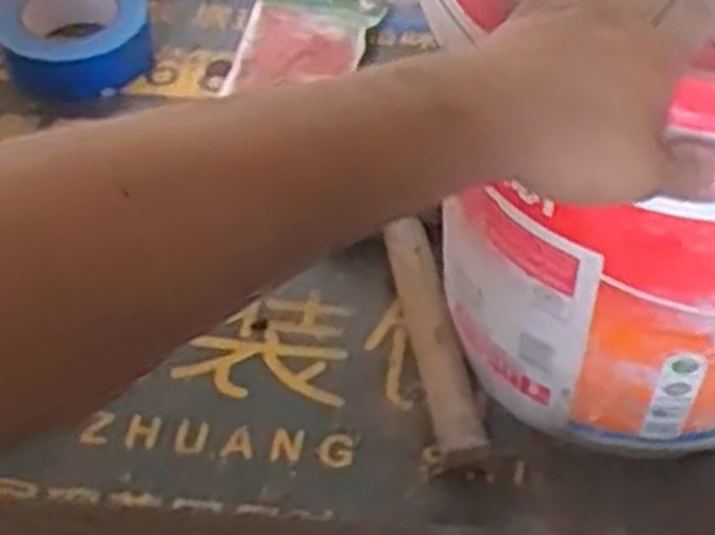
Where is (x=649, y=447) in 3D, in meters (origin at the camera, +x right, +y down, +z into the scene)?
(0.192, 0.119, 0.713)

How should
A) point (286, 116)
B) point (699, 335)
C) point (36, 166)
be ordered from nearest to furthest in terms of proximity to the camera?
point (36, 166)
point (286, 116)
point (699, 335)

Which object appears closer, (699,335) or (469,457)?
(699,335)

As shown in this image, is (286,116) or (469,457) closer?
(286,116)

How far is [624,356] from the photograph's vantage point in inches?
25.49

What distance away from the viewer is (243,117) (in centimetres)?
34.2

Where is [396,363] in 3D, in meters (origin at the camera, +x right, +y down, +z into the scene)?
(0.029, 0.066, 0.778)

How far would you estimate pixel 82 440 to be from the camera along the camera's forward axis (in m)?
0.758

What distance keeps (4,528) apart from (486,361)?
29.8cm

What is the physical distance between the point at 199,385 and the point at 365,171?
1.440 ft

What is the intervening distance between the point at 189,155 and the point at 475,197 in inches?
12.96

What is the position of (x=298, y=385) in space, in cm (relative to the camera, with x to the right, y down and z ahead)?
(-3.8, 8.0, 77.7)

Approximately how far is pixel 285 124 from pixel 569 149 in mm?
121

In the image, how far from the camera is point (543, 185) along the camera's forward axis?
0.413 metres

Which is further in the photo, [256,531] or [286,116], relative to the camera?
[256,531]

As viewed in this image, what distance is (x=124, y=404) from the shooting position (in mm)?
757

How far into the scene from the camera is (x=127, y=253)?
12.83 inches

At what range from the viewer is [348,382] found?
2.534ft

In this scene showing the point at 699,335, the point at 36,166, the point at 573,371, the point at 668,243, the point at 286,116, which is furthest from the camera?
the point at 573,371

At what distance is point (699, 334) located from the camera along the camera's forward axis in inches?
23.80

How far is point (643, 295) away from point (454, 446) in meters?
0.182

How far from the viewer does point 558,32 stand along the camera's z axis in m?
0.438

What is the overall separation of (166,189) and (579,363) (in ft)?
1.317
